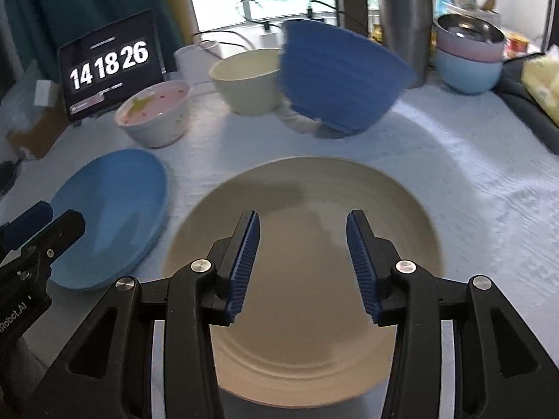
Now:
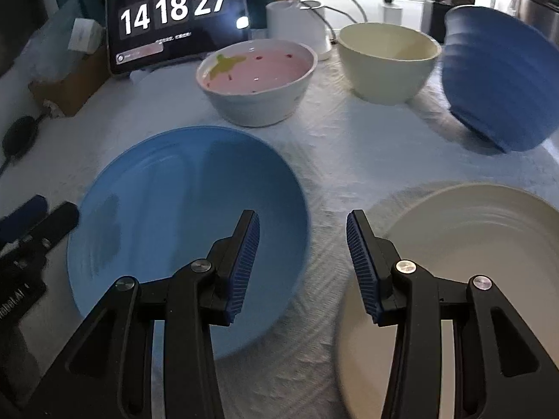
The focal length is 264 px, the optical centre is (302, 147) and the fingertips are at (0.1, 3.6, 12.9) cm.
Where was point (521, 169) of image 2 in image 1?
[374, 144]
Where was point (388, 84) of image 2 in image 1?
[247, 99]
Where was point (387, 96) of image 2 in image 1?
[254, 108]
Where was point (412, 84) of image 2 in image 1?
[267, 95]
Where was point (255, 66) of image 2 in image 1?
[159, 104]
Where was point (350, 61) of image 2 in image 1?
[218, 87]
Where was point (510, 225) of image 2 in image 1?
[333, 190]
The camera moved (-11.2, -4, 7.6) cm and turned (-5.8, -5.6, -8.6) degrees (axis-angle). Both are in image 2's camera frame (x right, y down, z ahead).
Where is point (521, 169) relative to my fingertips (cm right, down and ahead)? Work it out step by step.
Same point in image 1: (374, 144)
Lens distortion: too large to triangulate
Estimated depth ≈ 19.8 cm
Right of the camera ≈ 22.0 cm
Down from the camera ≈ 2.3 cm
Offset = (right, down, depth) - fingertips = (22.0, 2.3, 19.8) - (0.1, 3.6, 12.9) = (21.9, -1.3, 6.9) cm
Between the fingers? no
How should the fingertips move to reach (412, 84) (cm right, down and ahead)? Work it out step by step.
Same point in image 1: (267, 95)
Lens distortion: too large to triangulate
Estimated depth ≈ 24.8 cm
Right of the camera ≈ 11.2 cm
Down from the camera ≈ -6.4 cm
Offset = (right, down, depth) - fingertips = (11.2, -6.4, 24.8) - (0.1, 3.6, 12.9) = (11.1, -10.0, 11.9) cm
Between the fingers? no
